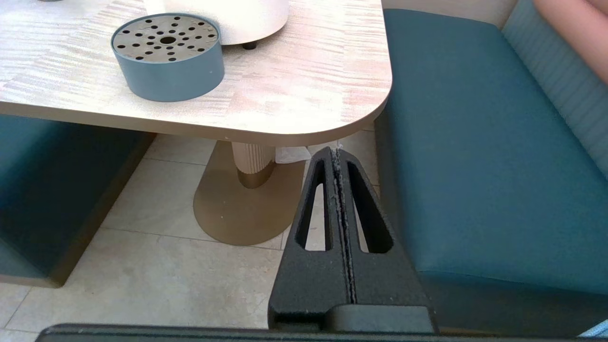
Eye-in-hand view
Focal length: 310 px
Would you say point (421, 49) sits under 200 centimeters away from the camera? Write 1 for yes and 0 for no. 1
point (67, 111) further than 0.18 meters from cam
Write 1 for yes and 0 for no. 1
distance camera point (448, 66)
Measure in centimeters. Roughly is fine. 104 centimeters.
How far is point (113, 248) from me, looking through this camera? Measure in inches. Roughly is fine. 40 inches.
